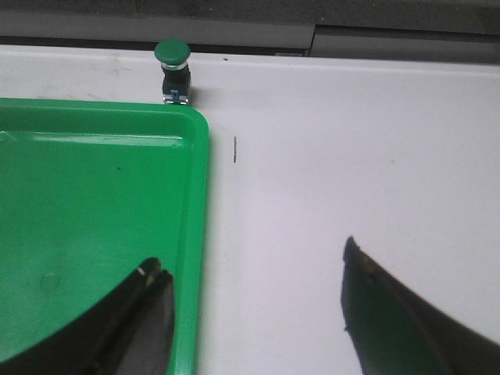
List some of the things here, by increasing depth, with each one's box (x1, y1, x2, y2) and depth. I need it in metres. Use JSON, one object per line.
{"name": "green plastic tray", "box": [0, 98, 209, 375], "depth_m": 0.393}
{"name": "small bottle with green cap", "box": [155, 38, 191, 105], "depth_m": 0.413}

